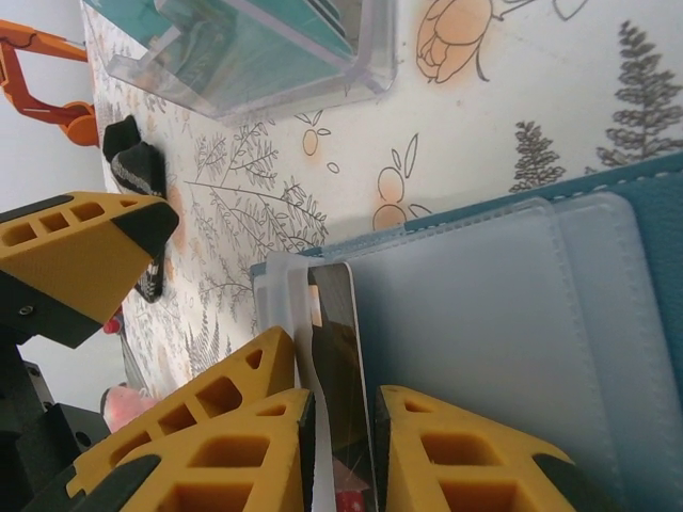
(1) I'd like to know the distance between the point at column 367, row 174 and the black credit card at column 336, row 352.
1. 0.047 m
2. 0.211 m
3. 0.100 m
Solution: 1.
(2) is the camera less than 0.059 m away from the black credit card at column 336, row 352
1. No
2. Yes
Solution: 1.
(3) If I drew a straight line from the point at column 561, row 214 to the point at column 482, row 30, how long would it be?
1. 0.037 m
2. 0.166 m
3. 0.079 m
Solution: 1.
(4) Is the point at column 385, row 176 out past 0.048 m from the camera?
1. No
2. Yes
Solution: 2.
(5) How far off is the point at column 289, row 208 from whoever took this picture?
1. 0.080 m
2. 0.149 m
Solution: 2.
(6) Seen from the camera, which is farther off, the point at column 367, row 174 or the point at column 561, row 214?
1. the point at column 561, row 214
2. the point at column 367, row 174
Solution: 2.
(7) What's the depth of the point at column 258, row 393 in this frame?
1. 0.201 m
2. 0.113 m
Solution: 2.
